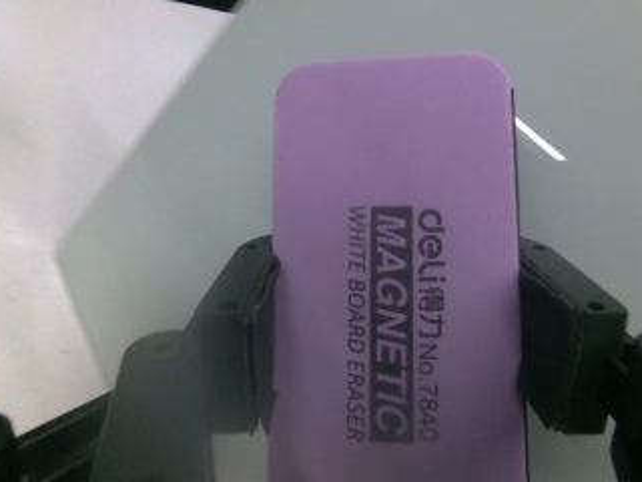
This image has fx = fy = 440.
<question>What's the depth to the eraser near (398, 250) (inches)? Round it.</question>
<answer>3</answer>
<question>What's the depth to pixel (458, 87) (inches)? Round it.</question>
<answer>3</answer>
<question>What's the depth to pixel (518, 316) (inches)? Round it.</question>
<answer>3</answer>
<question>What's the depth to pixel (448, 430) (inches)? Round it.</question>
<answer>3</answer>
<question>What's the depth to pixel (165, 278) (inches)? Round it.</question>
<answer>7</answer>
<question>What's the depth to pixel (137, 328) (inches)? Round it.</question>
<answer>7</answer>
